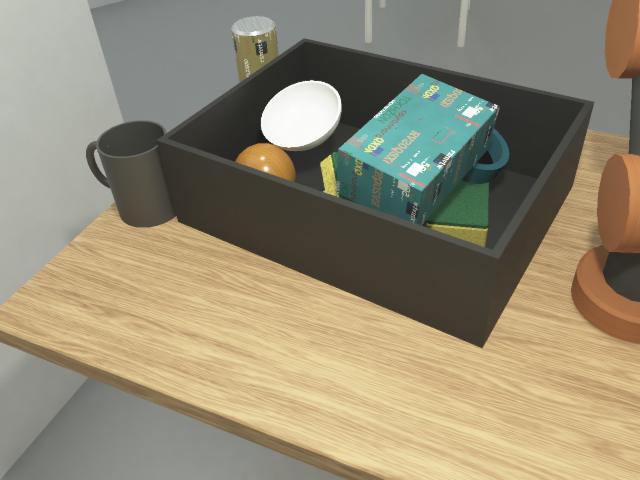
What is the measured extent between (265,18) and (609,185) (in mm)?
583

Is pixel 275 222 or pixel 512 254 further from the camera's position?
pixel 275 222

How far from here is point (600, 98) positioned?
2194mm

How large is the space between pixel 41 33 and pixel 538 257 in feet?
2.925

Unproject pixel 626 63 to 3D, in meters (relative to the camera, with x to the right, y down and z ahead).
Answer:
(0.266, -0.153, 0.546)

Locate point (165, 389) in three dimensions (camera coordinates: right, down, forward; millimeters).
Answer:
(-147, 142, 600)

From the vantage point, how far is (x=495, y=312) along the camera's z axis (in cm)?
61.2

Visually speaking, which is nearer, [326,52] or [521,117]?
[521,117]

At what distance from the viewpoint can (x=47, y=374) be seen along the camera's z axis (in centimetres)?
129.0

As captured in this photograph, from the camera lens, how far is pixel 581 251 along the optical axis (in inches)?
27.94

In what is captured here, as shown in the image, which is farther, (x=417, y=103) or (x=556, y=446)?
(x=417, y=103)

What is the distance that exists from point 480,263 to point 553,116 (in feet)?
0.961

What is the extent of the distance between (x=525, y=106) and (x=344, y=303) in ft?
1.086

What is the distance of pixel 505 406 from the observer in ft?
1.856

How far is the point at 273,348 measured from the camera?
630 mm

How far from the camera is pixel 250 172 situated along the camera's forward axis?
65.3 cm

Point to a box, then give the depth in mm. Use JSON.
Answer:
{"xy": [415, 149], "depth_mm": 629}

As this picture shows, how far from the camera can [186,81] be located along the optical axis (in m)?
2.467
